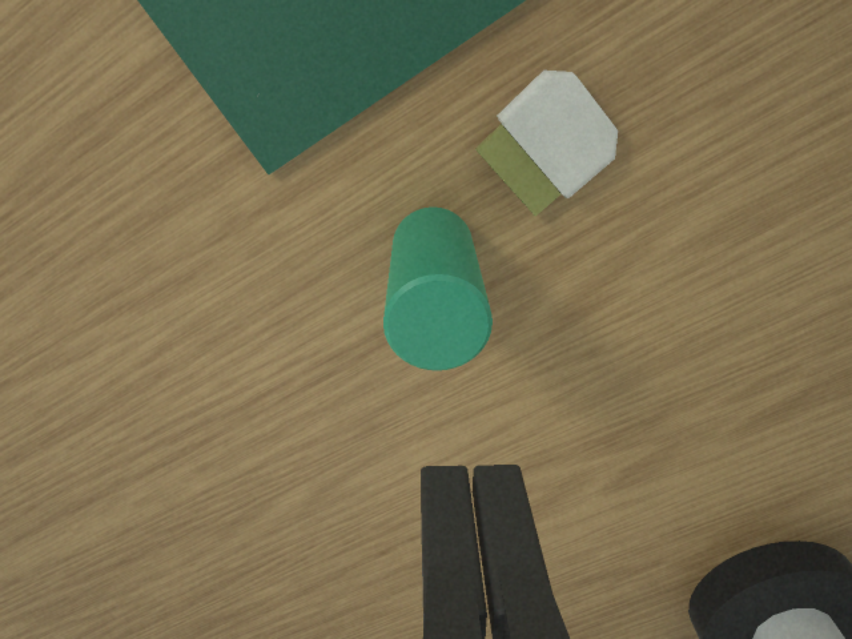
Could you tell me the side and height adjustment to line the gripper up with the plug? No need to be exact.
right: 0.04 m / up: 0.04 m
Compute the x-y correction (end-effector frame, no approach) needed to point the gripper at the point at (x=336, y=17). No need to be exact.
left: 0.03 m / up: 0.08 m
How big is the gap between the gripper tips and the cylinder? No need to be exact.
~0.06 m
